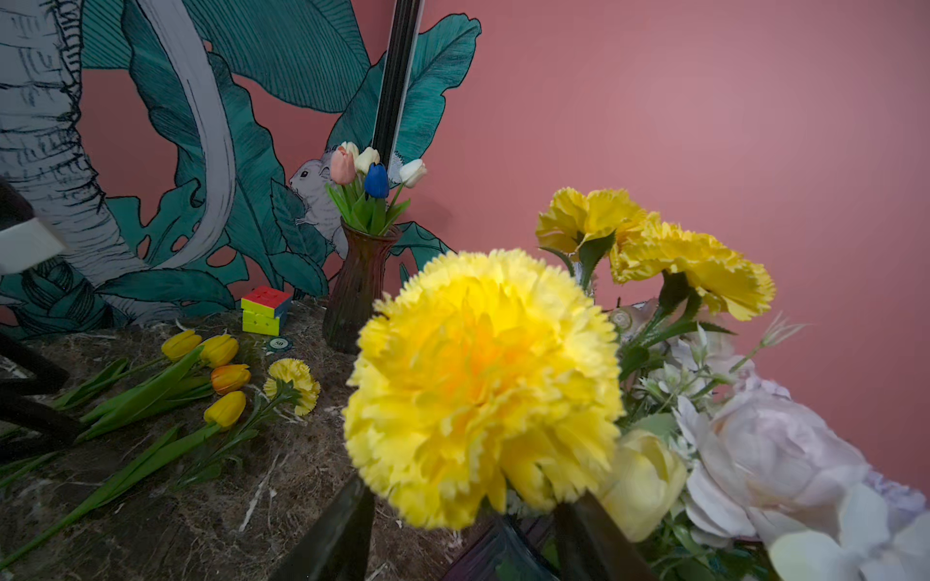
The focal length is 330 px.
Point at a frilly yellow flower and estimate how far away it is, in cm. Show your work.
Pixel: (288, 370)
Edge pixels: (269, 368), (317, 399)
Apparent size = sqrt((317 - 269)**2 + (399 - 368)**2) = 57 px
Physical size ~ 7.7 cm
Distance from the camera = focal length * physical size / apparent size = 330 * 7.7 / 57 = 44.6 cm
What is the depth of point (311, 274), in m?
0.74
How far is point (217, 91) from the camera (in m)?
0.47
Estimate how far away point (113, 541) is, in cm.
28.2
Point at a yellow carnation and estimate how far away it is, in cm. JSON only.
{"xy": [734, 285], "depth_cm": 15.7}
